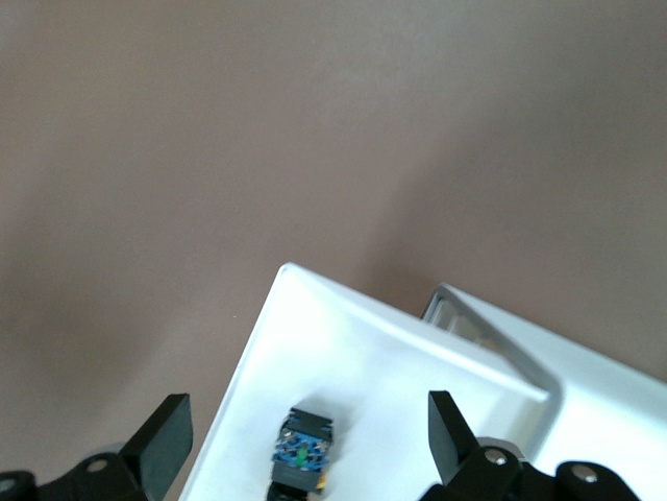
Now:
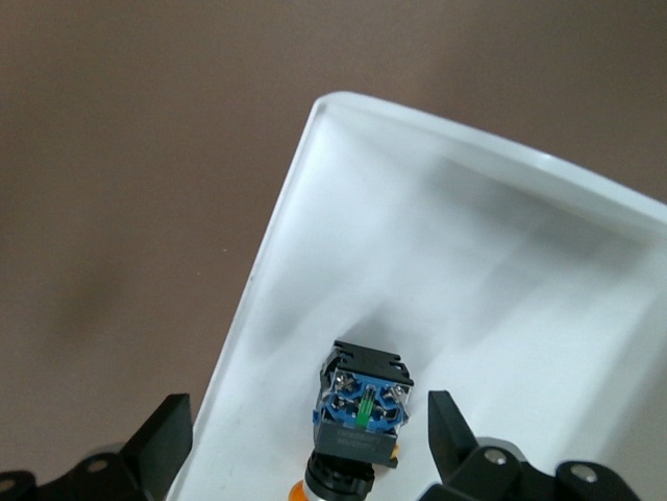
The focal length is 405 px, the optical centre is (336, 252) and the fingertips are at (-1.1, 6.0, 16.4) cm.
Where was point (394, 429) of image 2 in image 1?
[320, 469]
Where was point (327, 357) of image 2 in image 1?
[285, 418]
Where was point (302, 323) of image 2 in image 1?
[271, 395]
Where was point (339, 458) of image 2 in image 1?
[287, 486]
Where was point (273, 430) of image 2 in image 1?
[249, 464]
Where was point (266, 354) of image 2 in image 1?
[246, 413]
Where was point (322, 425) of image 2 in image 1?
[275, 463]
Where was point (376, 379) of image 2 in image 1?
[309, 436]
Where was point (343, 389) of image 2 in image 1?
[289, 441]
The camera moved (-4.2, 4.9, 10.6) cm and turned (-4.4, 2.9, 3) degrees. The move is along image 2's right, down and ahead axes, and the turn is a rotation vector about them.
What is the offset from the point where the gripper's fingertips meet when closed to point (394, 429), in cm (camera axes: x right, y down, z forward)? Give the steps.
Same point in image 1: (320, 469)
Lens distortion: small
With the camera's turn undone = (320, 469) rotated by (4.4, -2.9, -3) degrees = (311, 432)
Shift in x = 311 - 394 = -83 px
Pixels from centre = 311 - 336 = -25 px
Depth = (focal length * move right - pixels from centre * move ahead) / shift = (405 * (-4.2) - (-25) * 10.6) / (-83) = (-1701 - (-265)) / (-83) = -1436 / (-83) = 17.3 cm
Right of the camera = (x - centre x) * depth / focal length = (394 - 336) * 17.3 / 405 = 2.5 cm
Down from the camera = (y - centre y) * depth / focal length = (429 - 252) * 17.3 / 405 = 7.6 cm
Offset = (right, down, depth) - fingertips = (2.5, 7.6, 17.3) - (-1.1, 6.0, 16.4) = (3.6, 1.6, 0.9) cm
Is that point where the fingertips would close? maybe
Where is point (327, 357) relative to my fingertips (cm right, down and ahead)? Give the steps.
Same point in image 1: (285, 418)
Lens distortion: small
With the camera's turn undone = (285, 418) rotated by (4.4, -2.9, -3) degrees = (274, 387)
Shift in x = 274 - 327 = -53 px
Pixels from centre = 274 - 336 = -62 px
Depth = (focal length * move right - pixels from centre * move ahead) / shift = (405 * (-4.2) - (-62) * 10.6) / (-53) = (-1701 - (-657.2)) / (-53) = -1043.8 / (-53) = 19.7 cm
Right of the camera = (x - centre x) * depth / focal length = (327 - 336) * 19.7 / 405 = -0.4 cm
Down from the camera = (y - centre y) * depth / focal length = (357 - 252) * 19.7 / 405 = 5.1 cm
Offset = (right, down, depth) - fingertips = (-0.4, 5.1, 19.7) - (-1.1, 6.0, 16.4) = (0.7, -0.9, 3.3) cm
Is that point where the fingertips would close? no
